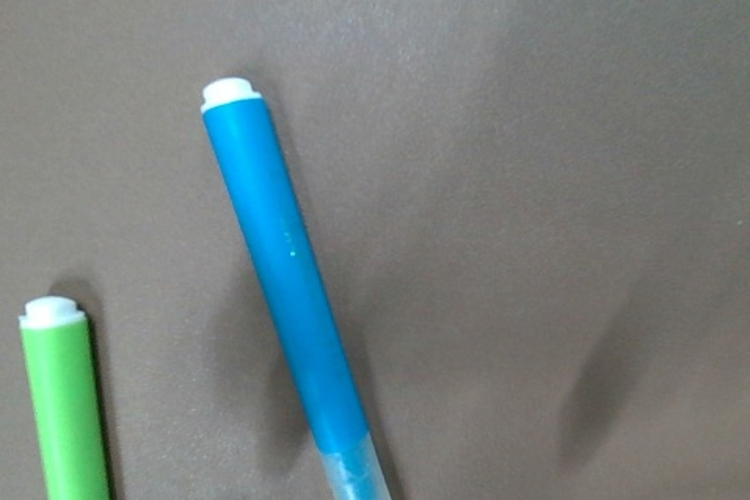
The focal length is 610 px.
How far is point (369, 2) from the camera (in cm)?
14.9
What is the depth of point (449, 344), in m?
0.169
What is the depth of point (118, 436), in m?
0.172
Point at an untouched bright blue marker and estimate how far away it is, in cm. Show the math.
Location: (291, 273)
Endpoints: (276, 328), (331, 309)
Size in pixels = √((331 - 276)² + (328 - 309)²) = 58 px
True size ≈ 1.5 cm
Depth = focal length · true size / size in pixels = 610 · 1.5 / 58 = 15.8 cm
